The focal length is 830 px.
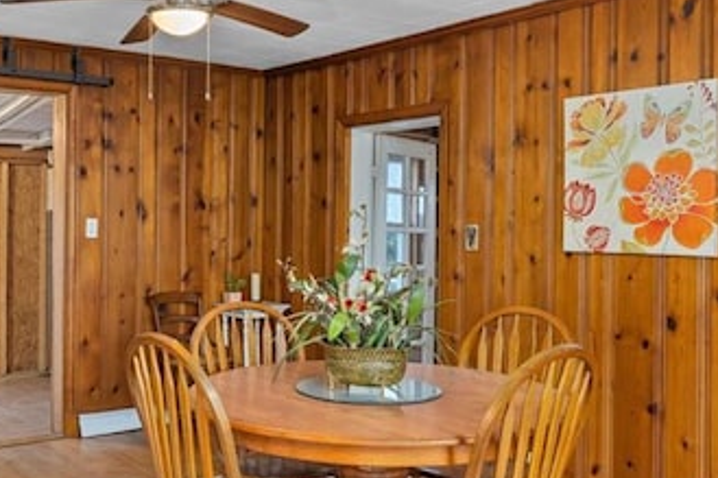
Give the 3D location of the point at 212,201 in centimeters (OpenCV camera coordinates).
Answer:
(-99, -25, 557)

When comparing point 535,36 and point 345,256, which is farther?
point 535,36

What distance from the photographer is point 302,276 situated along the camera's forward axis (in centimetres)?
547

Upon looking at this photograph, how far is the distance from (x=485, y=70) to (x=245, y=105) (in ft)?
6.47

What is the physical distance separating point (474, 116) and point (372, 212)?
3.79 feet

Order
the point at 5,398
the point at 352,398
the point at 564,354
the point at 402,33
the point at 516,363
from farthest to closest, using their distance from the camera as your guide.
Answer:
the point at 5,398 > the point at 402,33 > the point at 516,363 > the point at 352,398 > the point at 564,354

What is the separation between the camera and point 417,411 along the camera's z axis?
250 cm

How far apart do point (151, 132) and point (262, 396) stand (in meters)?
3.04

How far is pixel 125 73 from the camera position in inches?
202

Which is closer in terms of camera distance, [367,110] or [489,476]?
[489,476]

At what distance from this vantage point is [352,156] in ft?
17.2

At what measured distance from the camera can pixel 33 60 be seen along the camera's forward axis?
15.6 ft

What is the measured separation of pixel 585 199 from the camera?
391 cm

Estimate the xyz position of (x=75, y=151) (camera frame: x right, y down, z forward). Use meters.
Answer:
(-1.72, -0.53, 4.91)

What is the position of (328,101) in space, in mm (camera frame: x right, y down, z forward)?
(-202, -882, 5351)

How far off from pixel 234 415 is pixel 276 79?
3738 mm

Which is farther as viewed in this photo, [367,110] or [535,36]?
[367,110]

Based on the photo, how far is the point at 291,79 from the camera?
5.62 m

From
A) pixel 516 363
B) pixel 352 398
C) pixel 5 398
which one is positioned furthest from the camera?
pixel 5 398

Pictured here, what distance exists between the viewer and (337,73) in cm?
529

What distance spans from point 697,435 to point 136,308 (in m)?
3.28

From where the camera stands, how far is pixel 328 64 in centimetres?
532

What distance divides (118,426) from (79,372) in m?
0.43
